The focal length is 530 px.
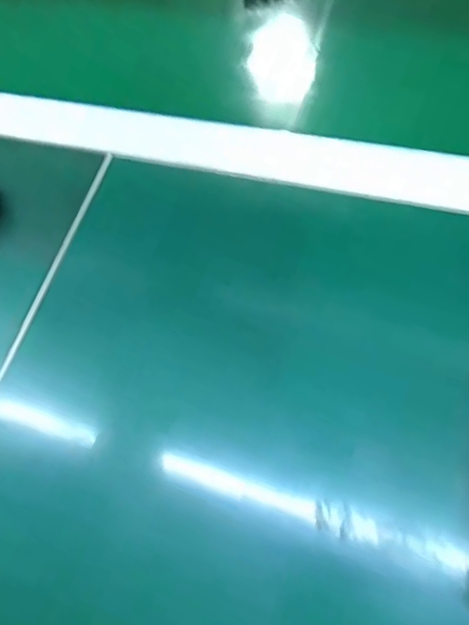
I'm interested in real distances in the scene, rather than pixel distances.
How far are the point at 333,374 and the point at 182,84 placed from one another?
2.979ft

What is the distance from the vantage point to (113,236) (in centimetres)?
46.0

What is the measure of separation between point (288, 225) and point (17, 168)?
26.2 cm

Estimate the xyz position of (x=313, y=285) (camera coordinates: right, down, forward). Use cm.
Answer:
(7.2, -2.5, 48.7)

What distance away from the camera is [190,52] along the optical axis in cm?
113.7

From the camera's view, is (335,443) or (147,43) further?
(147,43)

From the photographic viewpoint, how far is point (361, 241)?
473 mm

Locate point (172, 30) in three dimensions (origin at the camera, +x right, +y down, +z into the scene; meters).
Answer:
(-0.133, -0.610, 1.109)

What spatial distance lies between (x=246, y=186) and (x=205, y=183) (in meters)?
0.037

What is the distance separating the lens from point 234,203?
47.1 cm

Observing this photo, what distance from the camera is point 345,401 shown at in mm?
483

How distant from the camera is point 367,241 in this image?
47.2 centimetres

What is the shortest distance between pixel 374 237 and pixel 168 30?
87.4 centimetres

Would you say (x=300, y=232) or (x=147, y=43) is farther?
(x=147, y=43)

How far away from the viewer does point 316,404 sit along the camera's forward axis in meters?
0.490

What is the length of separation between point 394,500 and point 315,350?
0.138 metres

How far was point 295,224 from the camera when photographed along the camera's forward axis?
0.477m

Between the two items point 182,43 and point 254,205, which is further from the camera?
point 182,43

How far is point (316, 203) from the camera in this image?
47.0cm

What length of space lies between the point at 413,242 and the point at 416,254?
0.035ft

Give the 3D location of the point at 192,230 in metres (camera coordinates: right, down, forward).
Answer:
(-0.037, -0.074, 0.474)
